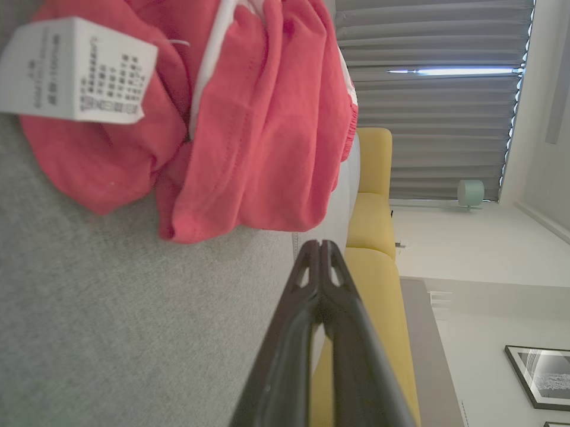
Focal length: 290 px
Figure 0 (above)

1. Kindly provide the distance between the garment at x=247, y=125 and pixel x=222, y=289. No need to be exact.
approx. 13 cm
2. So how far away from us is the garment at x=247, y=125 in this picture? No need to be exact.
approx. 12 cm
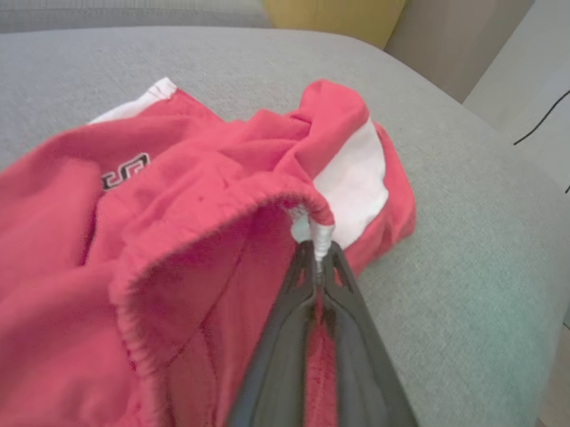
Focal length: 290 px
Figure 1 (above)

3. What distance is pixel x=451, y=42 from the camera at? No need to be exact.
approx. 64 cm
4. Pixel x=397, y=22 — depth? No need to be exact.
approx. 70 cm
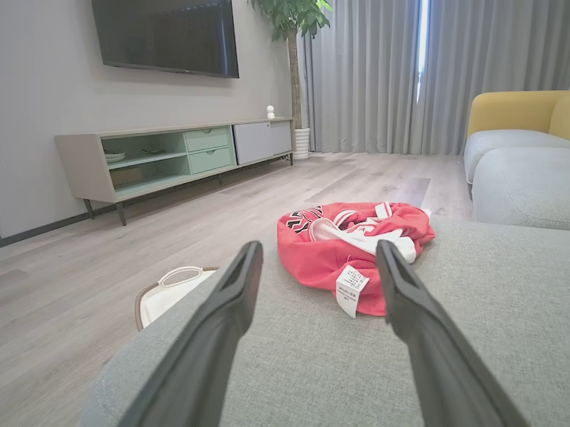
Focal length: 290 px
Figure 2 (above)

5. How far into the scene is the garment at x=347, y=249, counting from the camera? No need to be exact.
approx. 31 cm
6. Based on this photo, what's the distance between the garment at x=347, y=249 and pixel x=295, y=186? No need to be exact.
approx. 199 cm
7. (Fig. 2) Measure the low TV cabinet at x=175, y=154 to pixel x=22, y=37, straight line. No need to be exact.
approx. 89 cm
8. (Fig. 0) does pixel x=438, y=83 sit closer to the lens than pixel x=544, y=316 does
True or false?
false
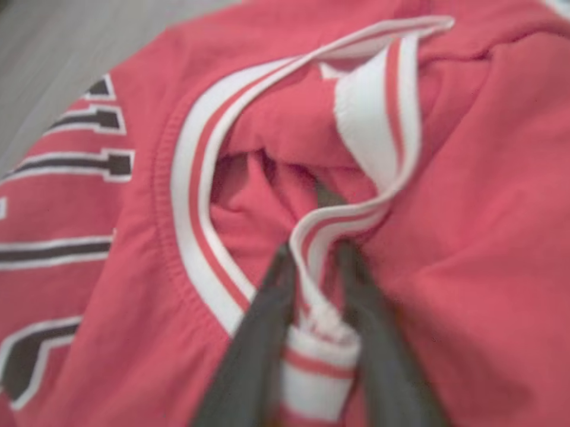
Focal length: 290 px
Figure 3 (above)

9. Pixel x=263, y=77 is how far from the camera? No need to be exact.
approx. 13 cm
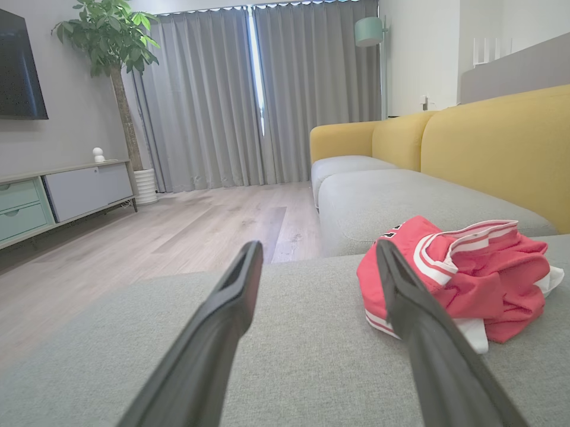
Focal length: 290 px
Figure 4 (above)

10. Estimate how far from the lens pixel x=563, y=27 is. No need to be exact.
approx. 119 cm
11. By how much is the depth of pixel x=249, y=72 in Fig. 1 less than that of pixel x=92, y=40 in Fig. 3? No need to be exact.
71 cm
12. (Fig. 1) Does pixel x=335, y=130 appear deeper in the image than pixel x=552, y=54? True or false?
false
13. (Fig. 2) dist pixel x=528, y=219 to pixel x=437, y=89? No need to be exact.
approx. 323 cm
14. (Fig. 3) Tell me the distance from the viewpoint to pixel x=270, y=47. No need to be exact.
approx. 14 cm
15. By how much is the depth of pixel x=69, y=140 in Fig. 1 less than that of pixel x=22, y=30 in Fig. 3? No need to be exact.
98 cm
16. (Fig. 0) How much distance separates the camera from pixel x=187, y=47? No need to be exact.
approx. 12 cm
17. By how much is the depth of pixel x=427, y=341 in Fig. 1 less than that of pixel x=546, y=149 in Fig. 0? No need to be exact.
261 cm
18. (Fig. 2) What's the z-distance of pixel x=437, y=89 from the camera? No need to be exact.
approx. 320 cm
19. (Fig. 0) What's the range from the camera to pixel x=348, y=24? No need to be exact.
approx. 316 cm
